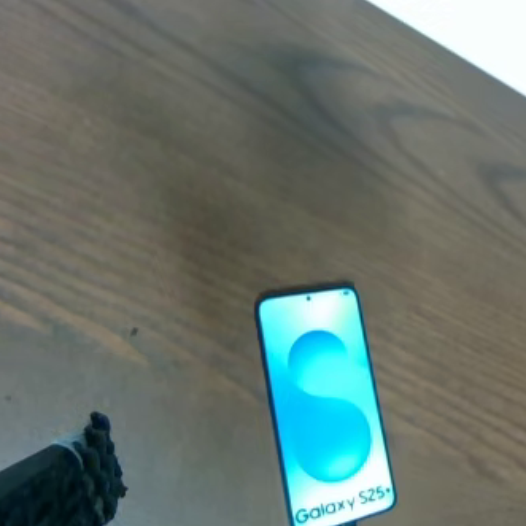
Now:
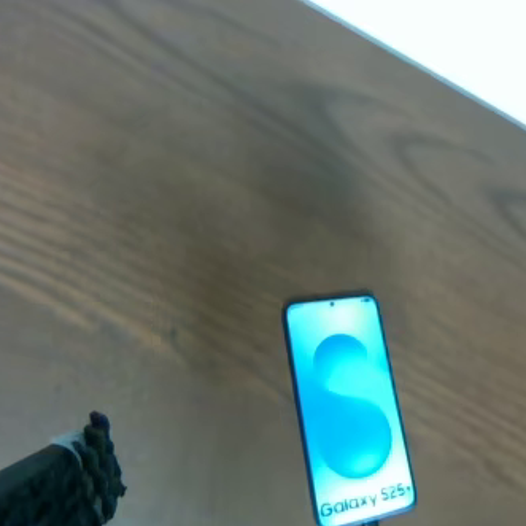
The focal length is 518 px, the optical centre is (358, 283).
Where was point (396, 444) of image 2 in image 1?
[376, 444]
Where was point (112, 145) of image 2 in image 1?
[60, 122]
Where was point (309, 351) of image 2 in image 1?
[283, 350]
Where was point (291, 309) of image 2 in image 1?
[265, 304]
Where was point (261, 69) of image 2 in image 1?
[230, 31]
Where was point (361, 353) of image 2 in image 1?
[339, 350]
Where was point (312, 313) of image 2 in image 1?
[287, 309]
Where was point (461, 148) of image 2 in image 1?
[451, 120]
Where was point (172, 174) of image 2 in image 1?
[130, 154]
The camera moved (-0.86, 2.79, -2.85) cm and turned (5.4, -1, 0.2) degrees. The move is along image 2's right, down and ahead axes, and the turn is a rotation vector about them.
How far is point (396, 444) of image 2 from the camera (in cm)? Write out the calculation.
In image 1: (376, 444)
Lens distortion: small
Corrected for the turn = (376, 444) rotated by (-5.4, 1, -0.2) degrees = (387, 499)
Shift in y = 499 - 444 = 55 px
Pixels from centre = 499 - 283 = 216 px
Depth = (focal length * move down - pixels from centre * move ahead) / shift = (518 * 2.79 - 216 * (-2.85)) / 55 = (1445.22 - (-615.6)) / 55 = 2060.82 / 55 = 37.5 cm
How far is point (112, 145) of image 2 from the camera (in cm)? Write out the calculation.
In image 1: (60, 122)
Lens distortion: small
Corrected for the turn = (60, 122) rotated by (-5.4, 1, -0.2) degrees = (78, 176)
Shift in x = 78 - 112 = -34 px
Pixels from centre = 78 - 358 = -280 px
Depth = (focal length * move right - pixels from centre * move ahead) / shift = (518 * (-0.86) - (-280) * (-2.85)) / (-34) = (-445.48 - 798) / (-34) = -1243.48 / (-34) = 36.6 cm
